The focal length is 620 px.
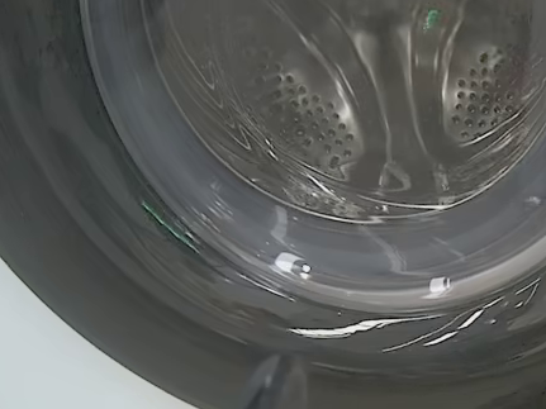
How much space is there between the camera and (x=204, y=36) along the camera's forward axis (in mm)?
410

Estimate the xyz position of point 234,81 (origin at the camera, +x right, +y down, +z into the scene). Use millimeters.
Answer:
(-20, -75, 422)

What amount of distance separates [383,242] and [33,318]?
0.245m

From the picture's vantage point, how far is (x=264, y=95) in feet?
1.393

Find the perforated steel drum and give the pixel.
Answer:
(311, 118)

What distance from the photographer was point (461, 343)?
0.416 m

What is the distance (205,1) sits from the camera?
0.402m

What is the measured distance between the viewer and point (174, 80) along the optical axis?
0.417 metres

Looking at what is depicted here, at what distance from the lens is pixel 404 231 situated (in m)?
0.439

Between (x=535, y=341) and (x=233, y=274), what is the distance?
21.5 cm

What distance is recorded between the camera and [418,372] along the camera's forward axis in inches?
16.51

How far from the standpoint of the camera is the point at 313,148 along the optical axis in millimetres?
434

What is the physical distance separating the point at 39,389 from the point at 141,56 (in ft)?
0.859

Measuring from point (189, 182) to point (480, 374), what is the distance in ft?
0.768

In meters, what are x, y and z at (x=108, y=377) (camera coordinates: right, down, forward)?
(-0.118, 0.128, 0.483)
